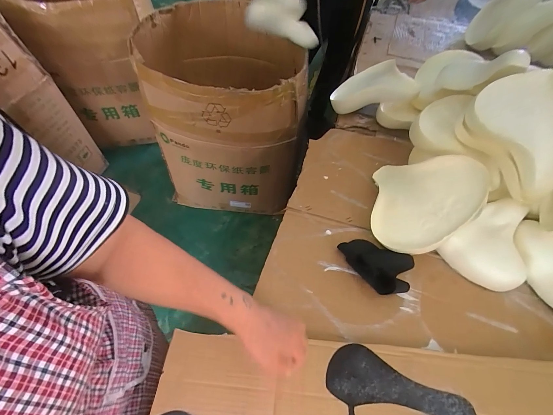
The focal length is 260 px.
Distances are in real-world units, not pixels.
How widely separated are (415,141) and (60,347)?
78.1cm

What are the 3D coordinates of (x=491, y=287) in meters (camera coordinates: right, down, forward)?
(0.467, 0.175, 0.574)

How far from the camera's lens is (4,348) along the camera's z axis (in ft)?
0.53

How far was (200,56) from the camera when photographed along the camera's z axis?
127.3cm

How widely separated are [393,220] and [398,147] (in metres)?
0.29

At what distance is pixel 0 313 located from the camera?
154 millimetres

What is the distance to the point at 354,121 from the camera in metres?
0.86

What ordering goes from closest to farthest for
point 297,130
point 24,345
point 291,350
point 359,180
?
1. point 24,345
2. point 291,350
3. point 359,180
4. point 297,130

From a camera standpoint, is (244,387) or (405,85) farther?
(405,85)

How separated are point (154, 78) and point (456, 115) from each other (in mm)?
855

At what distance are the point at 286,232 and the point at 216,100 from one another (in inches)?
18.67

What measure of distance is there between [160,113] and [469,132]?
0.93 meters

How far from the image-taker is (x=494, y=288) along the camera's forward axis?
573 mm

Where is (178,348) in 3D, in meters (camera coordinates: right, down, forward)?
(-0.163, 0.233, 0.436)

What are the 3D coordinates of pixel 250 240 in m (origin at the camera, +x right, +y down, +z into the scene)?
(-0.137, 0.171, 1.372)

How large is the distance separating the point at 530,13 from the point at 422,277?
1.13 m

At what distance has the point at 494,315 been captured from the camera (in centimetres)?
55.3

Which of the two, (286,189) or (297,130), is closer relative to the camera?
(297,130)

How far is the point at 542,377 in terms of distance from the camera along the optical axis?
1.522 feet

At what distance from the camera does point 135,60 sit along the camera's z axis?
821 mm

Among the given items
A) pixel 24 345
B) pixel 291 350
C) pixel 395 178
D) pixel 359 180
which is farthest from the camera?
pixel 359 180

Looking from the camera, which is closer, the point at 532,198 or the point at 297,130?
the point at 532,198

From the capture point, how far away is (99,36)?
42.87 inches
